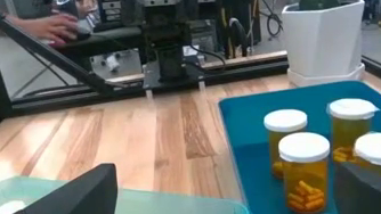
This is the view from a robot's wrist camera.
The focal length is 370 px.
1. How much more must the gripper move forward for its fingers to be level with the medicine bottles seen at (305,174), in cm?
20.1 cm.
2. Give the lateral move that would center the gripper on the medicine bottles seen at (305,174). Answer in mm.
100 mm right.
